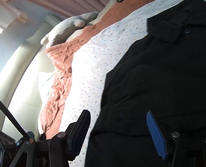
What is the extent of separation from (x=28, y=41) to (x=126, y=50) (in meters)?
1.313

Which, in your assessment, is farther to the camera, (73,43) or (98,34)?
(73,43)

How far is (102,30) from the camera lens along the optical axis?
20.19 inches

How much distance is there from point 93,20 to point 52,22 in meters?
0.826

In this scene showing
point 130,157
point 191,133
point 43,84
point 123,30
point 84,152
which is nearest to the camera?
point 191,133

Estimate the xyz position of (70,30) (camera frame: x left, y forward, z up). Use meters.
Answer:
(0.266, 0.867, 0.417)

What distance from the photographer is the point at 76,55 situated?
2.108 feet

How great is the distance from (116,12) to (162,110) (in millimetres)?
470

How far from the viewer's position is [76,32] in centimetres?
85.6

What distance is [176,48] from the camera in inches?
6.96

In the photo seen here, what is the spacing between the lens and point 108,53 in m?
0.441

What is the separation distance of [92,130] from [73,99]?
0.279m

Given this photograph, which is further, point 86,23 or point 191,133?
point 86,23

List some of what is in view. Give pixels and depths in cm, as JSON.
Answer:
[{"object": "pale stuffed toy", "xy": [67, 27], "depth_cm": 86.2}]

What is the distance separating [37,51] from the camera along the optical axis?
47.24 inches

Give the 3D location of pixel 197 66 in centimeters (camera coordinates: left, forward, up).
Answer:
(-13.4, 13.4, 2.7)

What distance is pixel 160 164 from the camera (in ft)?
0.397

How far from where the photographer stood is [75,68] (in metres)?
0.642
